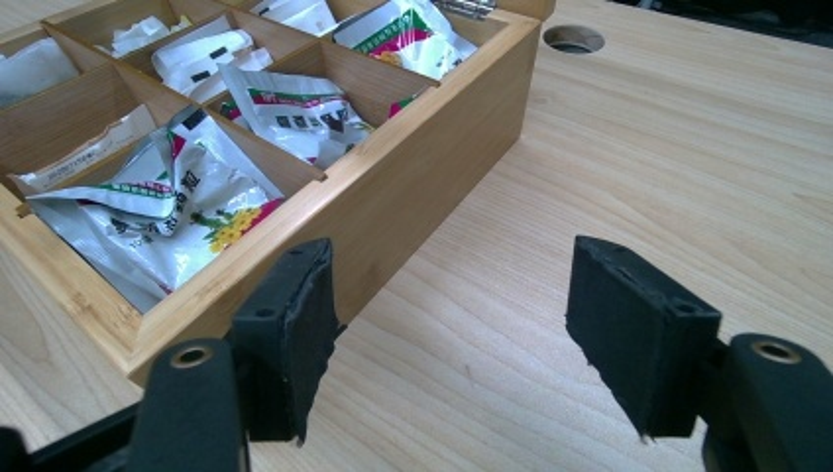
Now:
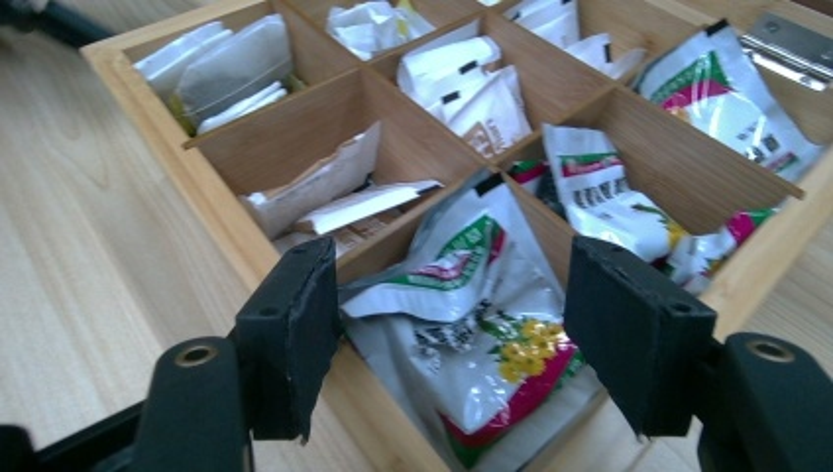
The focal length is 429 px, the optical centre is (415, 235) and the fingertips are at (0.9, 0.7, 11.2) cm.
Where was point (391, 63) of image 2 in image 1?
[146, 58]
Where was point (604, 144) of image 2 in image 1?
[327, 88]
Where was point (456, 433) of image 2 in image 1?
[163, 291]
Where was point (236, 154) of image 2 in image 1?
[3, 144]
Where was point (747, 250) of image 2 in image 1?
[386, 125]
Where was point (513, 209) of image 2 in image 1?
[219, 134]
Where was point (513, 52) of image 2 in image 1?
[260, 37]
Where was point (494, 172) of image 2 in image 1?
[197, 108]
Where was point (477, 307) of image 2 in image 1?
[177, 202]
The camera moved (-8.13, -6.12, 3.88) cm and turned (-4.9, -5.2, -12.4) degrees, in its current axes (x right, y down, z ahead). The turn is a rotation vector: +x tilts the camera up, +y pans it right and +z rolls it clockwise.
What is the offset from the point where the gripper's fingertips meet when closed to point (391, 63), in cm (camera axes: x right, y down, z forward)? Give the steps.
Same point in image 1: (146, 58)
Lens distortion: small
With the camera's turn undone = (146, 58) rotated by (4.9, 5.2, 12.4) degrees = (234, -27)
Parallax in x = 234 - 391 = -157 px
Pixels from centre = 234 - 415 = -181 px
Depth = (focal length * move right - pixels from centre * move ahead) / parallax = (429 * (-8.13) - (-181) * 3.88) / (-157) = (-3487.77 - (-702.28)) / (-157) = -2785.49 / (-157) = 17.7 cm
Right of the camera = (x - centre x) * depth / focal length = (391 - 415) * 17.7 / 429 = -1.0 cm
Down from the camera = (y - centre y) * depth / focal length = (63 - 235) * 17.7 / 429 = -7.1 cm
From the fingertips = (right, down, depth) - fingertips = (-1.0, -7.1, 17.7) - (0.9, 0.7, 11.2) = (-1.9, -7.8, 6.5) cm
Between the fingers? no
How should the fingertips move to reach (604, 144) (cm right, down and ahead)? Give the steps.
Same point in image 1: (327, 88)
Lens distortion: small
With the camera's turn undone = (327, 88) rotated by (4.9, 5.2, 12.4) degrees = (403, 36)
Parallax in x = 403 - 604 = -201 px
Pixels from centre = 403 - 415 = -12 px
Depth = (focal length * move right - pixels from centre * move ahead) / parallax = (429 * (-8.13) - (-12) * 3.88) / (-201) = (-3487.77 - (-46.56)) / (-201) = -3441.21 / (-201) = 17.1 cm
Right of the camera = (x - centre x) * depth / focal length = (604 - 415) * 17.1 / 429 = 7.5 cm
Down from the camera = (y - centre y) * depth / focal length = (144 - 235) * 17.1 / 429 = -3.6 cm
From the fingertips = (right, down, depth) - fingertips = (7.5, -3.6, 17.1) - (0.9, 0.7, 11.2) = (6.6, -4.3, 5.9) cm
Between the fingers? no
